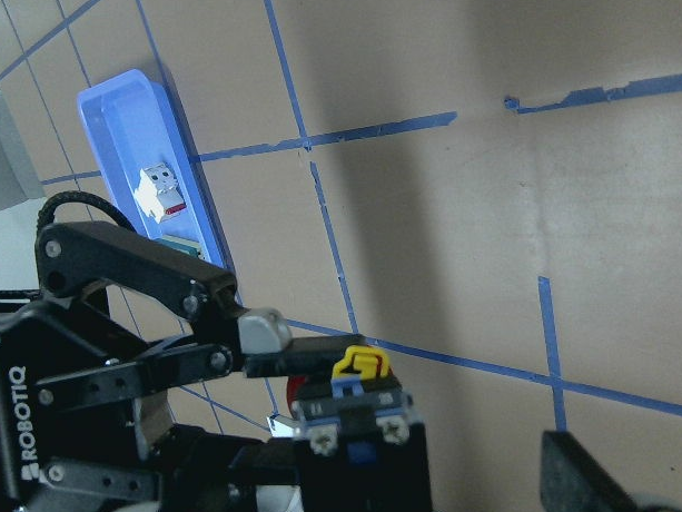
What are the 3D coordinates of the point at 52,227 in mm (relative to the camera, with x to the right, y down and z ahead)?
(-91, -9, 163)

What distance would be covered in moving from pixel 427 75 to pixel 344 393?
13.16 inches

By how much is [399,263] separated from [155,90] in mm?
399

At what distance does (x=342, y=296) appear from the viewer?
605 mm

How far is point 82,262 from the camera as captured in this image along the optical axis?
0.164m

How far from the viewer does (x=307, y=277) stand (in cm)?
63.8

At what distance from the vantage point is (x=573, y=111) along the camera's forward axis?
1.138 ft

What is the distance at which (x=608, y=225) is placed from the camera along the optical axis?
362mm

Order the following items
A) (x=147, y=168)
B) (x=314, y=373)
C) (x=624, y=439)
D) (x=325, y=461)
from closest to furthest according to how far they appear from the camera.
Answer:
1. (x=325, y=461)
2. (x=314, y=373)
3. (x=624, y=439)
4. (x=147, y=168)

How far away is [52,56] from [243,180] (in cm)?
51.1

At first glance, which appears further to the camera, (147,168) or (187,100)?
(147,168)

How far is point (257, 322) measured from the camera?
0.525 ft

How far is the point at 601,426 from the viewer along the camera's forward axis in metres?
0.433

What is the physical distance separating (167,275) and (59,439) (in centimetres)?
6.8

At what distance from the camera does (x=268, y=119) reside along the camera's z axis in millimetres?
567

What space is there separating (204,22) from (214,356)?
20.40 inches

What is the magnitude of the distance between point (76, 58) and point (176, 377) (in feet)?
2.779

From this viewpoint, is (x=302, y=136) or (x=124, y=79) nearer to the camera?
(x=302, y=136)

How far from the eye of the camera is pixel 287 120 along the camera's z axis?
1.789 feet

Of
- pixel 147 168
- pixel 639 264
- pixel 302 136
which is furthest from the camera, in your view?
pixel 147 168

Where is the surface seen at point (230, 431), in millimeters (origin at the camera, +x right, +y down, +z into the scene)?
(-217, 346, 1017)

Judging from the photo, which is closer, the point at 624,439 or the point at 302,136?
the point at 624,439

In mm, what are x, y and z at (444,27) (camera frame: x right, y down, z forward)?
(78, -172, 385)
